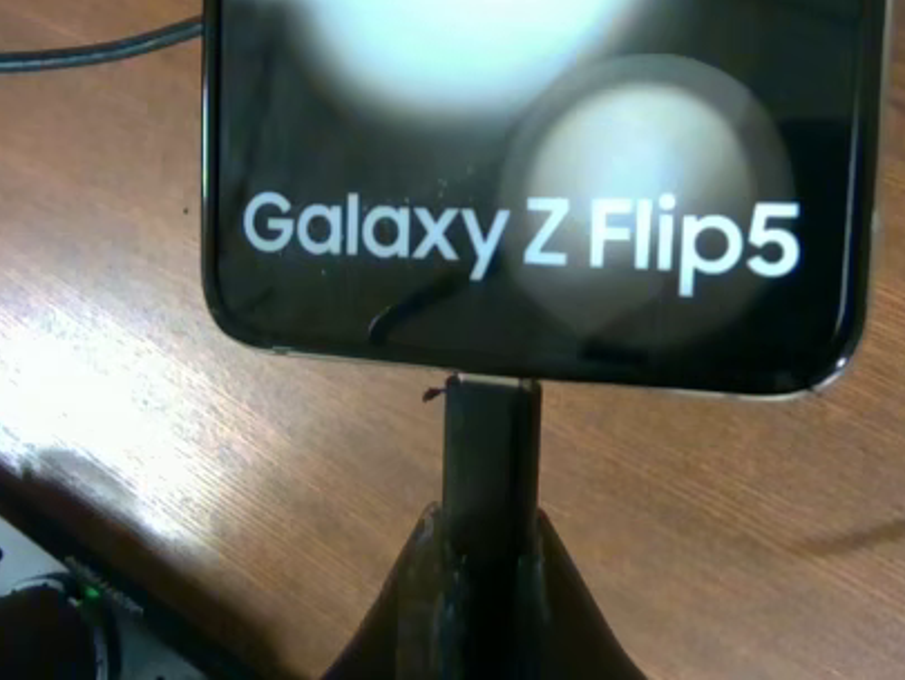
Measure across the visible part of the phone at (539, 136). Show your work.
Actual span ≈ 6.8 cm
Edge pixels: (206, 136), (874, 136)
Apparent span = 874 - 206 = 668 px
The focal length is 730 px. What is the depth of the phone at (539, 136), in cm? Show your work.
Depth = focal length * actual span / apparent span = 730 * 6.8 / 668 = 7.4 cm
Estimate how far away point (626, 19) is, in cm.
7.0
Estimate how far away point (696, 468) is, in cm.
28.7
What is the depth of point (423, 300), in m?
0.074
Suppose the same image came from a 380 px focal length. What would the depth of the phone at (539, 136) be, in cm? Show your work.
Depth = focal length * actual span / apparent span = 380 * 6.8 / 668 = 3.9 cm
